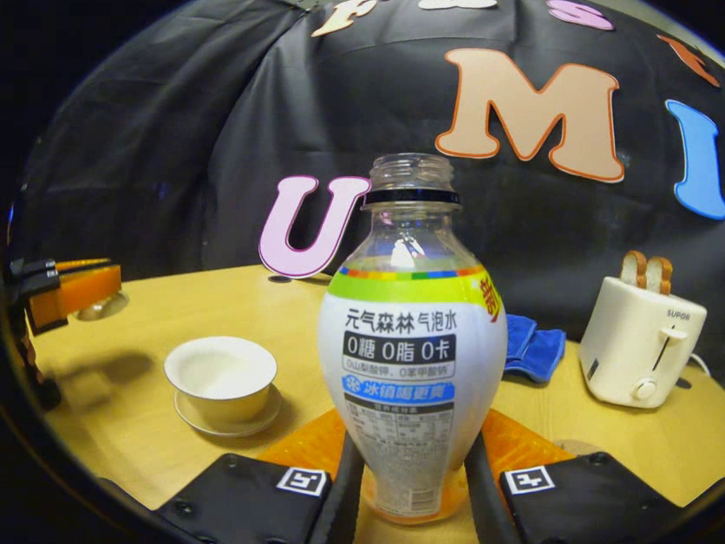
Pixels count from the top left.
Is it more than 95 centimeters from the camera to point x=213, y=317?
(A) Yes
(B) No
(B)
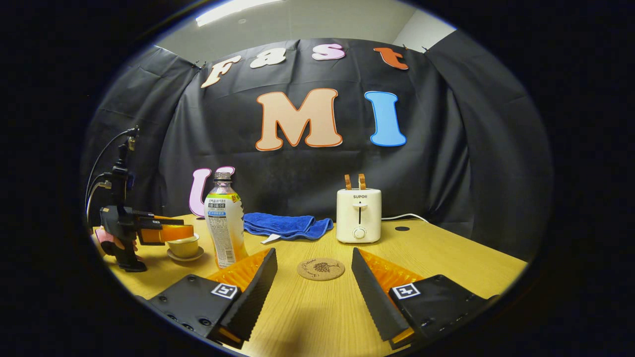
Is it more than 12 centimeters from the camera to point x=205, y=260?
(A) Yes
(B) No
(A)
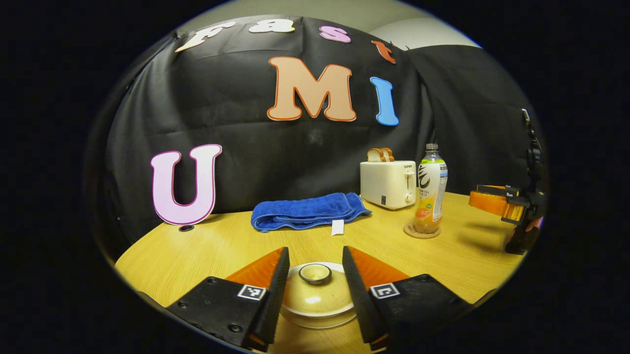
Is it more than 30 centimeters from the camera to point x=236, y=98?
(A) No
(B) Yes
(B)
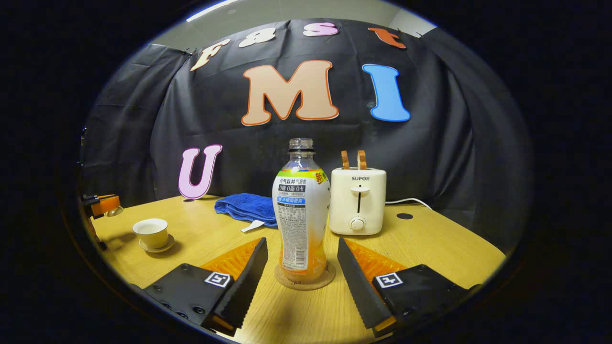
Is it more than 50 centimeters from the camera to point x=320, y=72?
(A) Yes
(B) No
(B)
